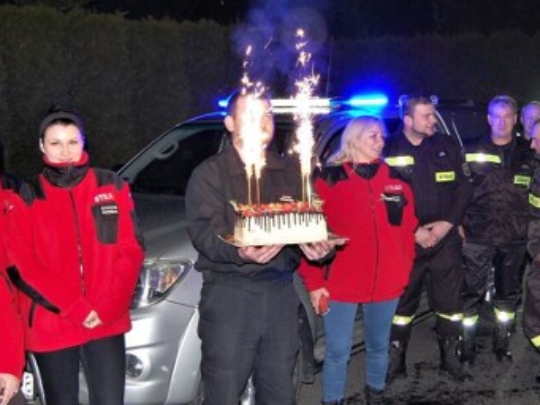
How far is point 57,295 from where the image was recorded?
3983mm

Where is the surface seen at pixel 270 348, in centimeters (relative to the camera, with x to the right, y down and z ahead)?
(0, 74, 421)

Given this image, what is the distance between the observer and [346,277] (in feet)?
17.1

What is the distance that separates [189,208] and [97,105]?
8.35m

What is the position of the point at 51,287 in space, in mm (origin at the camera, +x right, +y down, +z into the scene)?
(-1029, 399, 3994)

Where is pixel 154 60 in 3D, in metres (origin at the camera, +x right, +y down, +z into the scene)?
(-1.81, -2.23, 13.14)

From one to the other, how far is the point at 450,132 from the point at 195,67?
6.90m

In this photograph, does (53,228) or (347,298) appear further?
(347,298)

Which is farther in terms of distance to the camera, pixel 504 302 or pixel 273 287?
pixel 504 302

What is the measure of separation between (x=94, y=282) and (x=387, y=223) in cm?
202

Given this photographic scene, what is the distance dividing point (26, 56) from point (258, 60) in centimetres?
602

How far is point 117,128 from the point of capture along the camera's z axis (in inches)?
491

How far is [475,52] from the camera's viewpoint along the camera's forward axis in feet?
58.1

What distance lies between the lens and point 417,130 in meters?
6.29

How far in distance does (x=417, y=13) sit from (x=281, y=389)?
43.0m

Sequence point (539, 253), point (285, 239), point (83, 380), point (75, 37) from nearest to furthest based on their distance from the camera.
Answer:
1. point (285, 239)
2. point (83, 380)
3. point (539, 253)
4. point (75, 37)

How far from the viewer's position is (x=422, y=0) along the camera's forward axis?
149 ft

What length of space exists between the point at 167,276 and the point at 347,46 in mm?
14704

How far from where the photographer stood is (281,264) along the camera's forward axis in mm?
4206

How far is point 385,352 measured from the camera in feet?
18.0

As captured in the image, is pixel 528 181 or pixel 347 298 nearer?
pixel 347 298

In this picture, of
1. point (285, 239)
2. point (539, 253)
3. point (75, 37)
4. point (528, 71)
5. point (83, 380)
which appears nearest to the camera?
point (285, 239)

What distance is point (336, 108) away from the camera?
6840 millimetres
